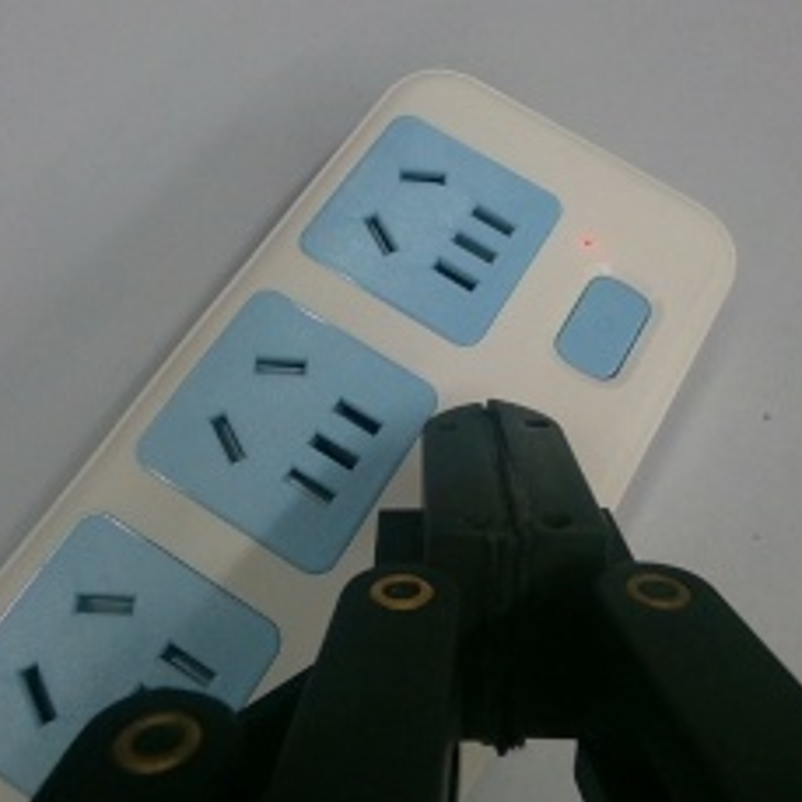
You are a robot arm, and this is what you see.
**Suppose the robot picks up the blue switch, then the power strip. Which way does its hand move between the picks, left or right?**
left

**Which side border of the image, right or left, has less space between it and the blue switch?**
right

